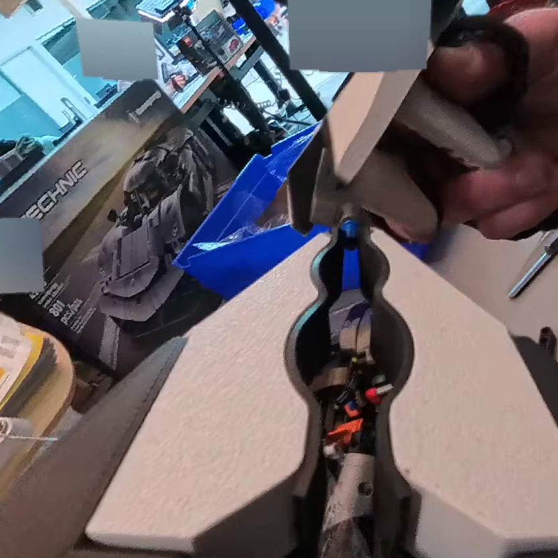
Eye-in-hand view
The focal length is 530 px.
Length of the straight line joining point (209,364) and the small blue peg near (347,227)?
6.2 cm
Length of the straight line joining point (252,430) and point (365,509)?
23.9 cm
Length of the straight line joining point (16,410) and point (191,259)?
26.8 cm
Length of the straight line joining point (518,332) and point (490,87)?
21.4 cm
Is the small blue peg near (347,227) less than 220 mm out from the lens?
yes
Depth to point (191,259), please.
59.9 cm
